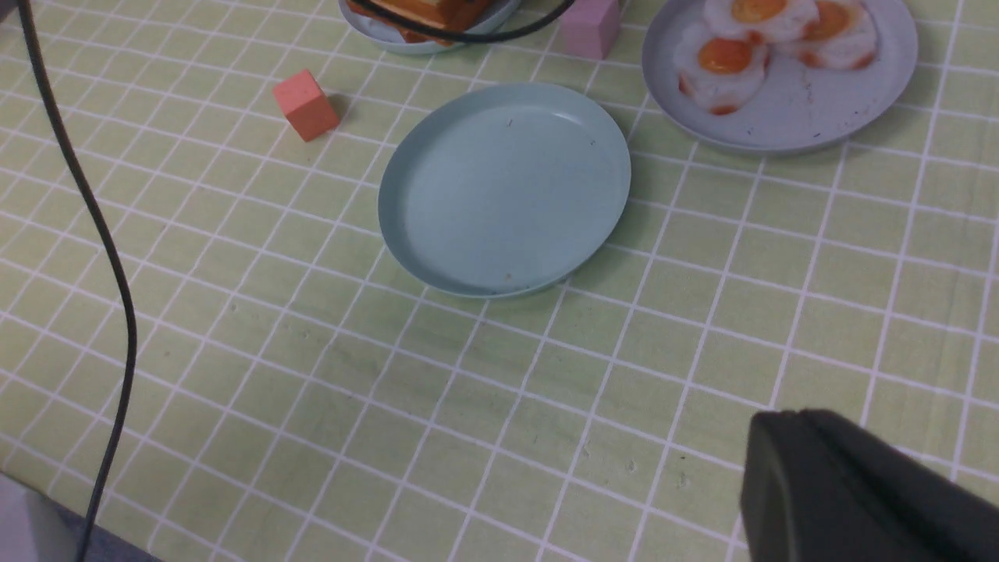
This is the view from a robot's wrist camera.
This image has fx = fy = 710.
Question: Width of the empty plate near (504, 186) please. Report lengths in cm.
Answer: Close to 18.7cm.

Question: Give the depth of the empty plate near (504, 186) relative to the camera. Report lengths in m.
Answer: Maybe 0.529m.

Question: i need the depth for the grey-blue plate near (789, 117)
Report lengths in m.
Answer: Estimated at 0.495m.

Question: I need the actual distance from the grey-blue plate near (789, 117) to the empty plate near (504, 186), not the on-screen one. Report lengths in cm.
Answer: Estimated: 20.6cm.

